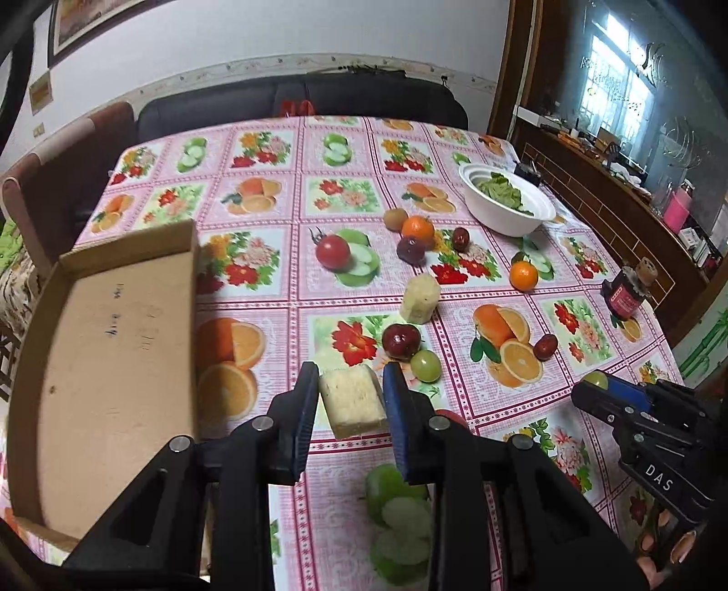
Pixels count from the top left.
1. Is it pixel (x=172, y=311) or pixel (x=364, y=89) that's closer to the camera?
pixel (x=172, y=311)
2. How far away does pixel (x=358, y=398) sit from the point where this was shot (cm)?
about 11.2 cm
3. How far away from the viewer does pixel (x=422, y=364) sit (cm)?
about 18.9 cm
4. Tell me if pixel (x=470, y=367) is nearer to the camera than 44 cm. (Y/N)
Y
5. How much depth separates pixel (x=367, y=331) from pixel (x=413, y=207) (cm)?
about 12.4 cm
